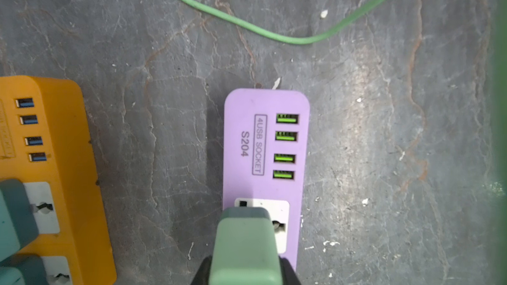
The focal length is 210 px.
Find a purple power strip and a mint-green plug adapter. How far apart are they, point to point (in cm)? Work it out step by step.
Purple power strip: pixel (265, 144), depth ~ 12.3 cm
Mint-green plug adapter: pixel (245, 249), depth ~ 8.2 cm
Gap in the image plane ~ 4.0 cm
Depth gap = 12.3 - 8.2 = 4.1 cm
Distance = sqrt(gap in the image plane**2 + depth gap**2) = sqrt(4.0**2 + 4.1**2) = 5.7 cm
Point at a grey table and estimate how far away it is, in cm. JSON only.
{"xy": [405, 118], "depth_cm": 14.6}
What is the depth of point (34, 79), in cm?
12.4
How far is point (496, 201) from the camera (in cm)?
15.3
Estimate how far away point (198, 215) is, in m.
0.166
